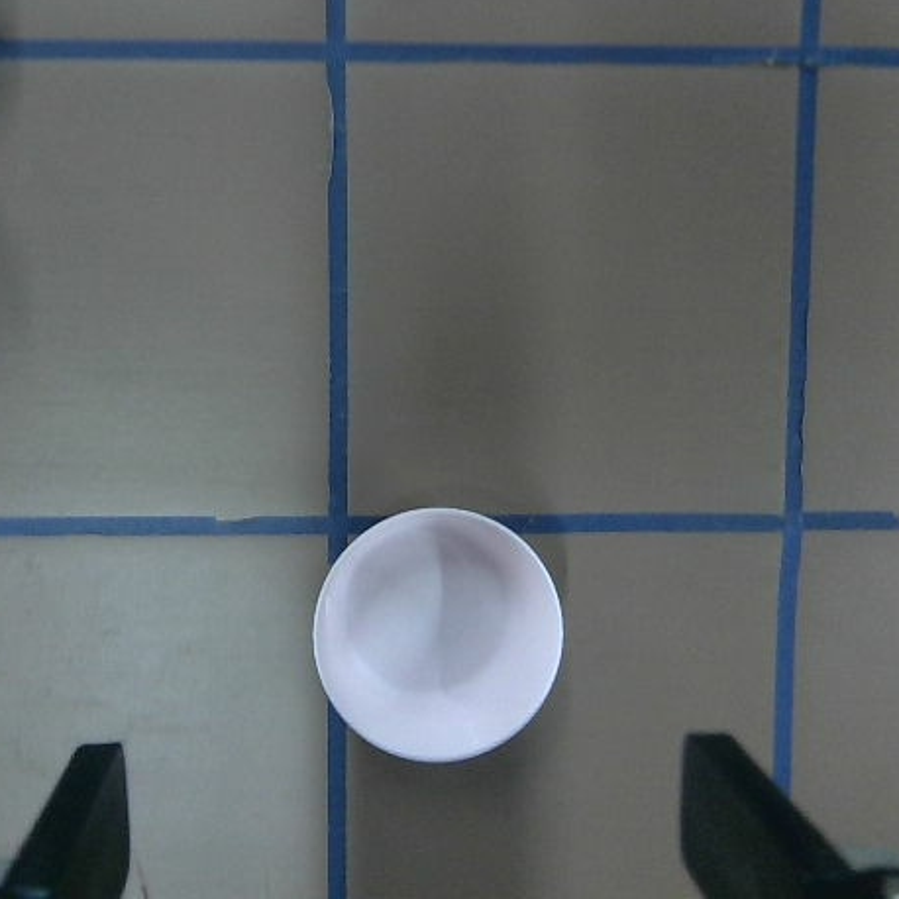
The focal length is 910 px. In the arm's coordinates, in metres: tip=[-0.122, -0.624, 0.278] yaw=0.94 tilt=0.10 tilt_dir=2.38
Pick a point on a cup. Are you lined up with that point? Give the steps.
Cup: at (436, 623)
Going straight down, the gripper lands at: (351, 546)
Error right in the image: about 0.044 m
Error up in the image: about -0.047 m
Image right, in the arm's axes = (cos(yaw), sin(yaw)) = (cos(0.94), sin(0.94)) = (0.590, 0.808)
Image up, in the arm's axes = (-sin(yaw), cos(yaw)) = (-0.808, 0.590)
Move = error right * image right + error up * image up = 0.044 * (0.590, 0.808) + (-0.047) * (-0.808, 0.590) = (0.064, 0.008) m
New position = tip + move = (-0.122, -0.624) + (0.064, 0.008) = (-0.058, -0.616) m
Length of the move = sqrt(0.064^2 + 0.008^2) = 0.064 m
Lined up (within 0.02 m)? 0.064 >= 0.02, so no
